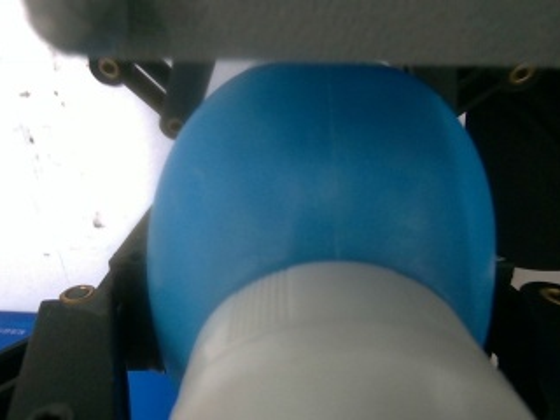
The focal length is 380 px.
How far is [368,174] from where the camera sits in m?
0.073

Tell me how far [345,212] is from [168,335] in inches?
1.87

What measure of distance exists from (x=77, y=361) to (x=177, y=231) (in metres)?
0.030

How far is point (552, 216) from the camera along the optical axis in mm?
341

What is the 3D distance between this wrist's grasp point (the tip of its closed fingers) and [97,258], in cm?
23.6

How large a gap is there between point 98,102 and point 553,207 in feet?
1.226

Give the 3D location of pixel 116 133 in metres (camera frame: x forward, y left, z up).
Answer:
(0.255, 0.114, 0.053)

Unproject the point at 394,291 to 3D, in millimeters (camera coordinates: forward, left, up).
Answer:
(64, -19, -14)

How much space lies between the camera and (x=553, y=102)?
30.5 cm

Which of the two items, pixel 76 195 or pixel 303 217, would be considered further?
pixel 76 195

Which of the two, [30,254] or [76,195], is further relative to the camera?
[30,254]

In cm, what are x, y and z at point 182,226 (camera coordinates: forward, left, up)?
(7.9, 2.1, -0.4)

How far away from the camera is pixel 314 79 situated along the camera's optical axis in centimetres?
7.7

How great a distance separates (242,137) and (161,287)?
3.8 cm

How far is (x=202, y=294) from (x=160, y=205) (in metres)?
0.023

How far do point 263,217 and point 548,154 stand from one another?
1.101ft

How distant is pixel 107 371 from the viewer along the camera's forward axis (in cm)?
6.3

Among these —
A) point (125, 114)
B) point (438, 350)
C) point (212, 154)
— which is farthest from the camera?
point (125, 114)

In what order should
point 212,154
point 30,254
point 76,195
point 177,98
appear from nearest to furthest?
point 212,154, point 177,98, point 76,195, point 30,254

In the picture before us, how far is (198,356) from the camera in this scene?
6.0 centimetres

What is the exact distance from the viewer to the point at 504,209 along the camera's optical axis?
34.0cm

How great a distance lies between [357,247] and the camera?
0.072 m

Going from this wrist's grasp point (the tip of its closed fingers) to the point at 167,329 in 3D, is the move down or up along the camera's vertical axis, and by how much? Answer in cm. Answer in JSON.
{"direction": "down", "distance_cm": 2.0}

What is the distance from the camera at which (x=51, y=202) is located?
10.94 inches

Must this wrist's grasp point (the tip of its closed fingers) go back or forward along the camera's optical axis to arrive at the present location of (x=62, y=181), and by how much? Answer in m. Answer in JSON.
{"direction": "forward", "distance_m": 0.158}

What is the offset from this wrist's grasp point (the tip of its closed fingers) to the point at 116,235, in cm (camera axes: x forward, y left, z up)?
(17.1, 12.9, -1.3)

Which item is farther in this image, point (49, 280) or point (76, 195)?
point (49, 280)
